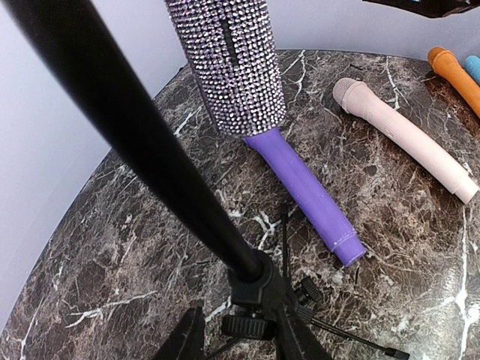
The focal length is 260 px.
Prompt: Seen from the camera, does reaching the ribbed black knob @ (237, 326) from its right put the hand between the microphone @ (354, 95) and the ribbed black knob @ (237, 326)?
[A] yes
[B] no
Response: A

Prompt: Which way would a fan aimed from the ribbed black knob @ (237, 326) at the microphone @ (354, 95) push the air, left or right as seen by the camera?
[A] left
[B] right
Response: B

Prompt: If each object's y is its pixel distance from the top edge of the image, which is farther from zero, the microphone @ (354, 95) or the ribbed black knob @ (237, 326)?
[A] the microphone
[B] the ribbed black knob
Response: B

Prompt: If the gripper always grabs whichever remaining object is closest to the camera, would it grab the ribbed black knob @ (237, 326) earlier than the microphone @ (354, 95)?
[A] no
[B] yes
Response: B

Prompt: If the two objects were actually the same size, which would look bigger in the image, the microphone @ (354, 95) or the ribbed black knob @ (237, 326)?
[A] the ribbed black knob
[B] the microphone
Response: A

